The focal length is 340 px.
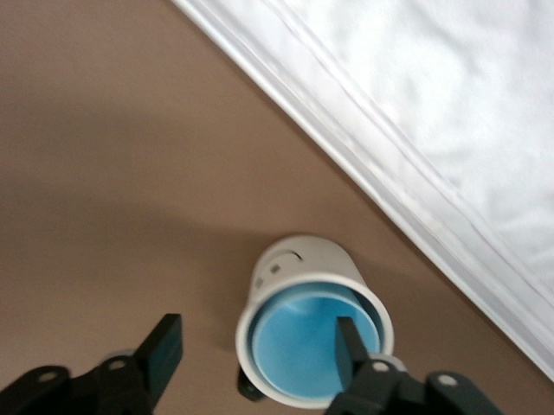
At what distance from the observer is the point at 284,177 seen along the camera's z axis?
0.270 meters

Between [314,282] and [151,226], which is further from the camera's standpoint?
[151,226]

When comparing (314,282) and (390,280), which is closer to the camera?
(314,282)

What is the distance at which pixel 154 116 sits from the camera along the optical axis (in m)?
0.263

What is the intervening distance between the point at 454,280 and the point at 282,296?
18.9cm

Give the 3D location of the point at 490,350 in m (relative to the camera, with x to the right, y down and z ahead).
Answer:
(0.204, 0.135, 0.321)

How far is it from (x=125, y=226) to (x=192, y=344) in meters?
0.128

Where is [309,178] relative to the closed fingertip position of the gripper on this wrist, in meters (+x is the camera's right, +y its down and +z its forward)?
(0.034, -0.088, 0.105)

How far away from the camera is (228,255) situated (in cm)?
29.4

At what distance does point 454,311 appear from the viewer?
1.014 feet

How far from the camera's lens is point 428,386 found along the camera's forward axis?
105 mm

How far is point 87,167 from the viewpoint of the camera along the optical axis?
275mm

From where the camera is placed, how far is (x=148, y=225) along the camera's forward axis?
0.942 ft

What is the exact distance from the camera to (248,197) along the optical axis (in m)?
0.278

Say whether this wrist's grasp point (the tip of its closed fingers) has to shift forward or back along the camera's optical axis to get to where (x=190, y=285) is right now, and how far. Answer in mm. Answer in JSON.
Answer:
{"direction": "forward", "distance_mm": 137}

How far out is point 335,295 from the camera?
191 millimetres

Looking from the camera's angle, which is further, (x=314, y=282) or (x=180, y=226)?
(x=180, y=226)

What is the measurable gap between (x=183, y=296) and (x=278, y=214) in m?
0.116

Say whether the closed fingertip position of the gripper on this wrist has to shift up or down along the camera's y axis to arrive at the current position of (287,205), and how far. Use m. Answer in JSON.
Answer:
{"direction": "up", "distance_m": 0.067}

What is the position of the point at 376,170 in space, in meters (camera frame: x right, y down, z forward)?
(0.076, -0.032, 0.264)

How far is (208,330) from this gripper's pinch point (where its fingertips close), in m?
0.168

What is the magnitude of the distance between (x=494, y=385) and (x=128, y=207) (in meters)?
0.389

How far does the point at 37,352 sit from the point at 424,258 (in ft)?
1.205

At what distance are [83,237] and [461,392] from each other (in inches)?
11.68

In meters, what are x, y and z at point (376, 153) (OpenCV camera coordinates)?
(0.077, -0.046, 0.264)
